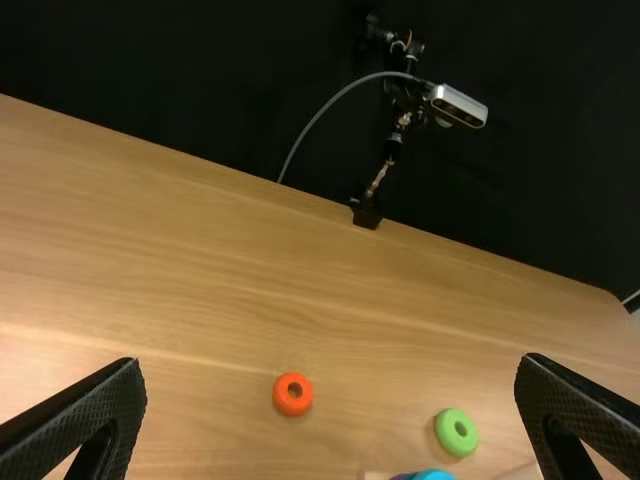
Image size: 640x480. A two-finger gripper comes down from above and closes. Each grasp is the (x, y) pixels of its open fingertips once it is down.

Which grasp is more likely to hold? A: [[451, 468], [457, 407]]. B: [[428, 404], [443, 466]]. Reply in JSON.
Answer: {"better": "A", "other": "slips"}

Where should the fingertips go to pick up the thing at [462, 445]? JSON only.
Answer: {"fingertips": [[434, 405], [470, 465]]}

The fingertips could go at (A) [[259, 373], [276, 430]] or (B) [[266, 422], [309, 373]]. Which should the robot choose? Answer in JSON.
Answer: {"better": "B", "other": "slips"}

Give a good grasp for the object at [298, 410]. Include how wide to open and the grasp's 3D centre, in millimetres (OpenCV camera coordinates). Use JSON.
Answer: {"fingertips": [[267, 375], [312, 419]], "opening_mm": 64, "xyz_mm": [-36, 167, 407]}

